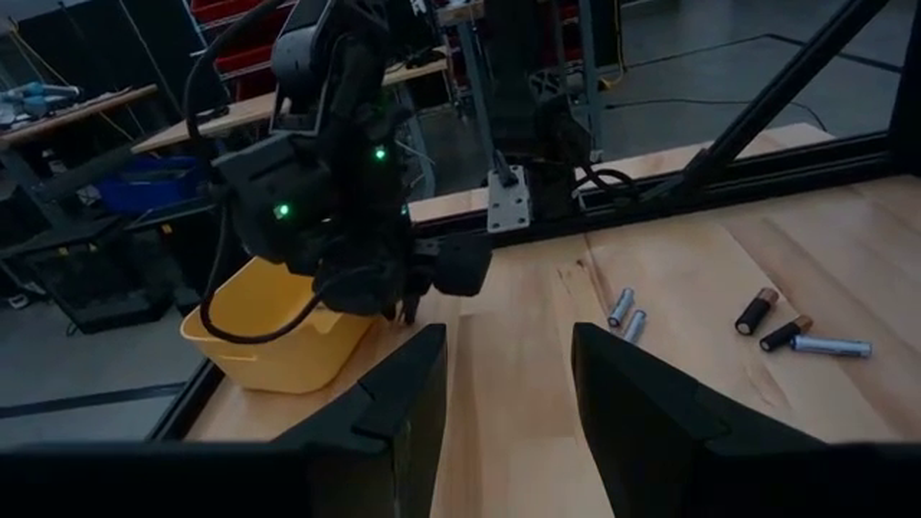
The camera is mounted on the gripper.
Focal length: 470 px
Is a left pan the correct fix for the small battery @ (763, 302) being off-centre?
no
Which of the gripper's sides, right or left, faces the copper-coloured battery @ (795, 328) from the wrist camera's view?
right
